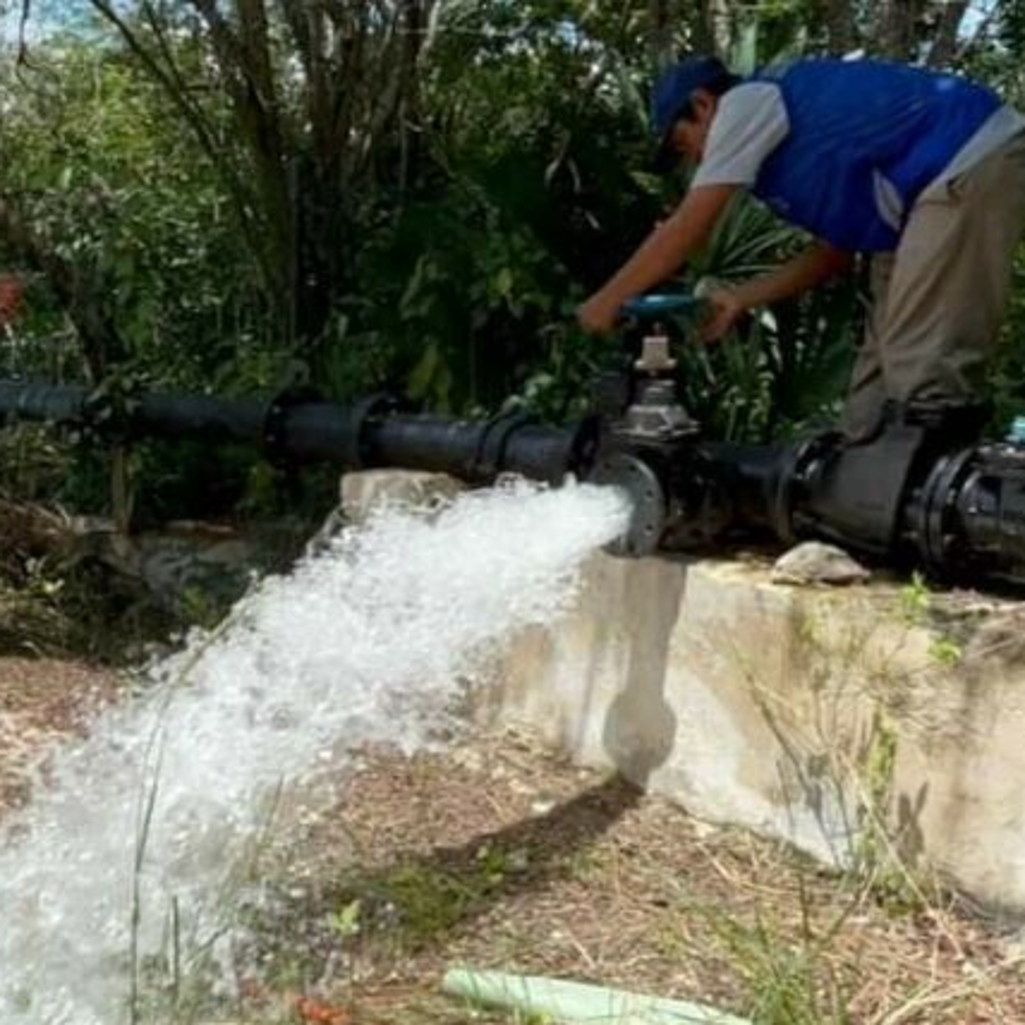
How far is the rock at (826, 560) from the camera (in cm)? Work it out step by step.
Opposite edges: (770, 573), (871, 573)
Physical size ≈ 19.8 cm
Apparent size = 871 − 770 = 101 px
Focal length ≈ 1690 px
Distance = focal length × physical size ÷ apparent size = 1690 × 19.8 ÷ 101 = 331.3 cm
